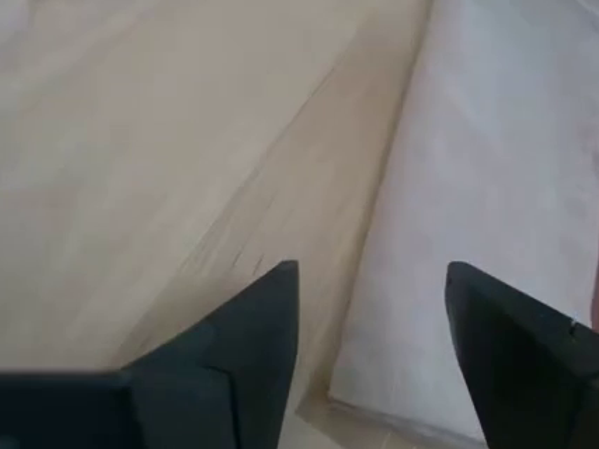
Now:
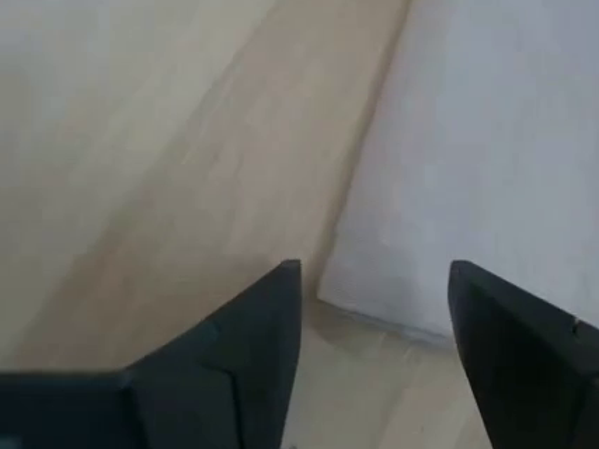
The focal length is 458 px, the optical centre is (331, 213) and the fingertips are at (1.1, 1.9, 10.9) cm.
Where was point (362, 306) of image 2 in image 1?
[369, 401]
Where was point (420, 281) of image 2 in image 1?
[424, 375]
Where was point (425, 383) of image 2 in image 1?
out of view
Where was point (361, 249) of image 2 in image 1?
[366, 346]
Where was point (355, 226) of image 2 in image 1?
[361, 319]
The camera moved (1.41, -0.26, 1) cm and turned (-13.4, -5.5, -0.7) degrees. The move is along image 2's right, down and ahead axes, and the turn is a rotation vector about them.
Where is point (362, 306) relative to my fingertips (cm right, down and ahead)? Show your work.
Same point in image 1: (369, 401)
Lens distortion: small
Corrected for the turn = (369, 401) rotated by (13.4, 5.5, 0.7) degrees = (408, 287)
Shift in x = 408 - 362 = 46 px
Pixels from centre = 408 - 331 = 77 px
Depth = (focal length * move right - pixels from centre * move ahead) / shift = (458 * 1.41 - 77 * 1) / 46 = (645.78 - 77) / 46 = 568.78 / 46 = 12.4 cm
Right of the camera = (x - centre x) * depth / focal length = (362 - 331) * 12.4 / 458 = 0.8 cm
Down from the camera = (y - centre y) * depth / focal length = (306 - 213) * 12.4 / 458 = 2.5 cm
From the fingertips = (right, down, depth) - fingertips = (0.8, 2.5, 12.4) - (1.1, 1.9, 10.9) = (-0.3, 0.6, 1.5) cm
Between the fingers? maybe
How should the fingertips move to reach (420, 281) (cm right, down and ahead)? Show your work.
Same point in image 1: (424, 375)
Lens distortion: small
Corrected for the turn = (424, 375) rotated by (13.4, 5.5, 0.7) degrees = (463, 265)
Shift in x = 463 - 420 = 43 px
Pixels from centre = 463 - 331 = 132 px
Depth = (focal length * move right - pixels from centre * move ahead) / shift = (458 * 1.41 - 132 * 1) / 43 = (645.78 - 132) / 43 = 513.78 / 43 = 11.9 cm
Right of the camera = (x - centre x) * depth / focal length = (420 - 331) * 11.9 / 458 = 2.3 cm
Down from the camera = (y - centre y) * depth / focal length = (281 - 213) * 11.9 / 458 = 1.8 cm
From the fingertips = (right, down, depth) - fingertips = (2.3, 1.8, 11.9) - (1.1, 1.9, 10.9) = (1.2, -0.1, 1.0) cm
Between the fingers? maybe
